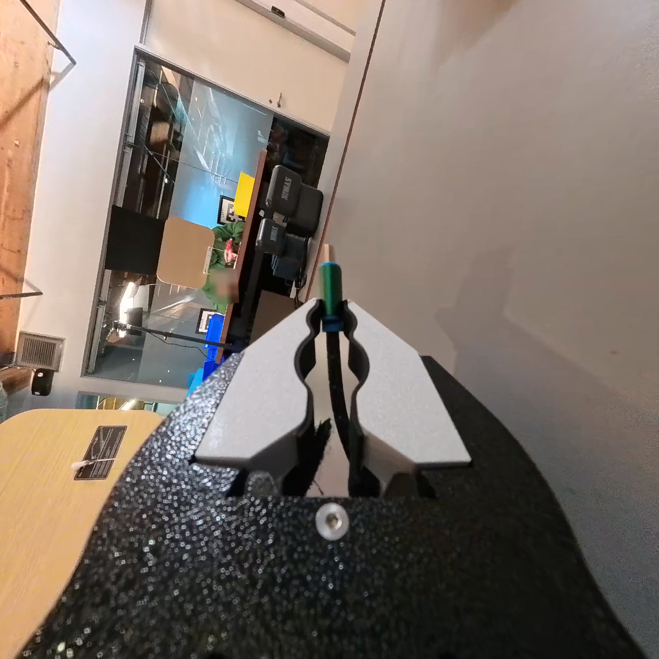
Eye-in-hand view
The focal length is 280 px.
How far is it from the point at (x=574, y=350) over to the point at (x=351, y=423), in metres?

That's roughly 0.067m.

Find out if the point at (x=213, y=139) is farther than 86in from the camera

Yes.

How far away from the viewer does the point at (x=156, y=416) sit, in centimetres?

It's roughly 41.6cm from the lens.

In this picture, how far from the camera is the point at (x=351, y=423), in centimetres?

Depth: 7.5cm.

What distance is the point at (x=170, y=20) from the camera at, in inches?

It's about 118.1in away.

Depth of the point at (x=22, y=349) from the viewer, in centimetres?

Depth: 311.1cm.

